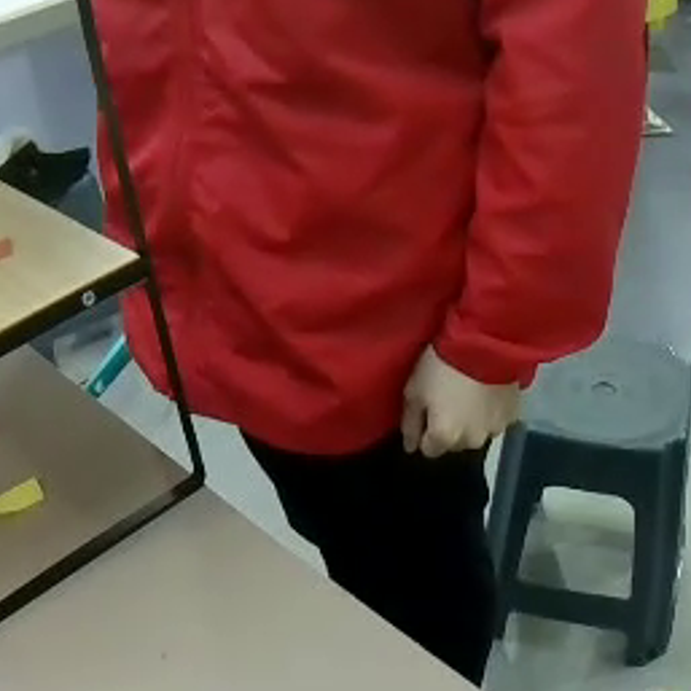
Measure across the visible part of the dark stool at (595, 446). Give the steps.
Actual size ~ 42.7 cm
Endpoints: (575, 621), (607, 343)
Size in the image = sqrt((607 - 575)**2 + (621 - 343)**2) = 280 px
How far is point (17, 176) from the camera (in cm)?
209.3
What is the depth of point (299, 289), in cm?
67.8
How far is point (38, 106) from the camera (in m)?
2.681
